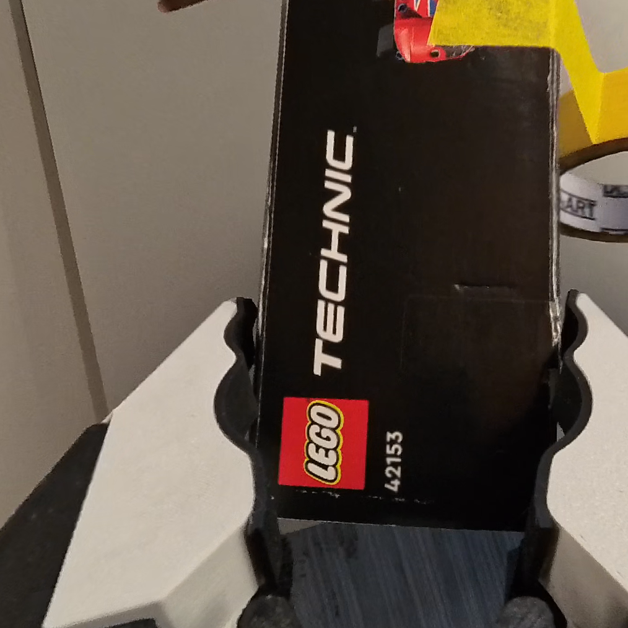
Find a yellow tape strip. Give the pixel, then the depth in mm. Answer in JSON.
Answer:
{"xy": [497, 3], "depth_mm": 119}

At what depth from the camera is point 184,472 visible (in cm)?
8.3

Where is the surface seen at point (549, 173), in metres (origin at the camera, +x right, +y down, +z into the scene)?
(0.056, -0.033, 0.110)

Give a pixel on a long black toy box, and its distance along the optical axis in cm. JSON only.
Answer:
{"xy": [414, 196], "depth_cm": 11.7}

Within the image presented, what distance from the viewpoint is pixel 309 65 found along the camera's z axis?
129mm

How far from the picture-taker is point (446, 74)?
120 mm

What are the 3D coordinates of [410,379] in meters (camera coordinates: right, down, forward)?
(0.023, 0.015, 0.110)

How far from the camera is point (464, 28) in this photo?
0.396 ft

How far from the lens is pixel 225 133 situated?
580 mm

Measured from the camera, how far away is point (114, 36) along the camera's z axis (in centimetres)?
63.6

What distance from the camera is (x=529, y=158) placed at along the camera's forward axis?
11.1 centimetres

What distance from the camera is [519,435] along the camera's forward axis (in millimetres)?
102
